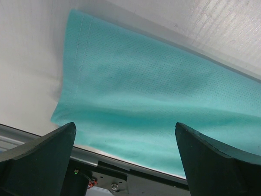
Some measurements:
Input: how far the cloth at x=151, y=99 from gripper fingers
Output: approx. 4.6 centimeters
